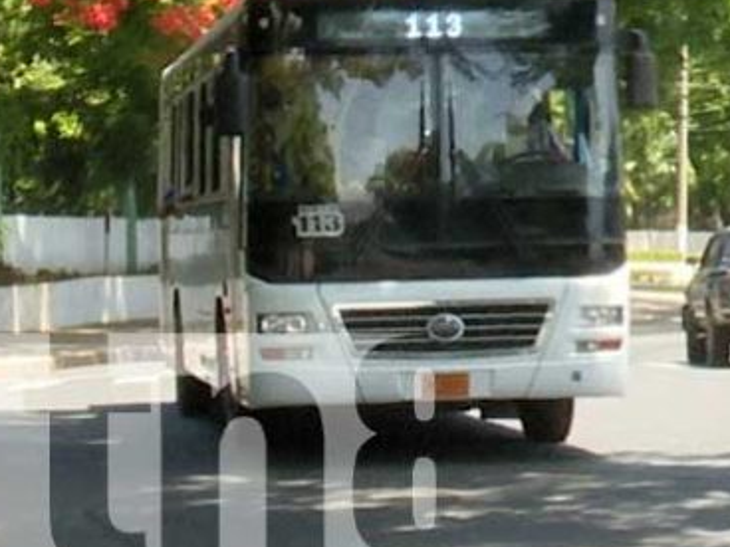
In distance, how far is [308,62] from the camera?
1689cm

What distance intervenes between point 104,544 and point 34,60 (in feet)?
98.9

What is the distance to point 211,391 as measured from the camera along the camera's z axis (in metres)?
20.5

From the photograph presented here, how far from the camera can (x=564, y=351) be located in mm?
16844

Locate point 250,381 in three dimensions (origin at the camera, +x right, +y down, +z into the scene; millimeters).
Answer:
(-756, 717, 16683)

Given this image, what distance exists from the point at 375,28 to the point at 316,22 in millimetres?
404

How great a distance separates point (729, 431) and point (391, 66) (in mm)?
4525

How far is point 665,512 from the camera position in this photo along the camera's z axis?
1388 cm

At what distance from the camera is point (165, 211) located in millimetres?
23409

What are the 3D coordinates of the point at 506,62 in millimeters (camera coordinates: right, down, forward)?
(962, -1433, 17016)

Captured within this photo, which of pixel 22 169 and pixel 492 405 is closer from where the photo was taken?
pixel 492 405

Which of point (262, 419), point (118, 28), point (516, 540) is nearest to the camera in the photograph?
point (516, 540)

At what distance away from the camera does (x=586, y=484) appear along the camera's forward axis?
50.8 ft

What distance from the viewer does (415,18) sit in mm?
16962

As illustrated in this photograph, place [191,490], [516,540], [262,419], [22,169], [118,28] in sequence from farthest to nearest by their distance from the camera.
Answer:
[22,169] → [118,28] → [262,419] → [191,490] → [516,540]

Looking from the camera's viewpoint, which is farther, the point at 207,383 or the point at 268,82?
the point at 207,383

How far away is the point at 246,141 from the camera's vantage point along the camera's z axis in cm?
1687

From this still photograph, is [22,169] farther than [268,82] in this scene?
Yes

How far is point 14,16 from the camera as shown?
39129mm

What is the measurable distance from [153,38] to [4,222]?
1901 centimetres

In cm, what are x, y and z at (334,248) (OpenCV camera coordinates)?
(-20, -16, 1668)

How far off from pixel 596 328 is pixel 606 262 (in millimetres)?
445

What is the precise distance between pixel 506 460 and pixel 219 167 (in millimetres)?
3030
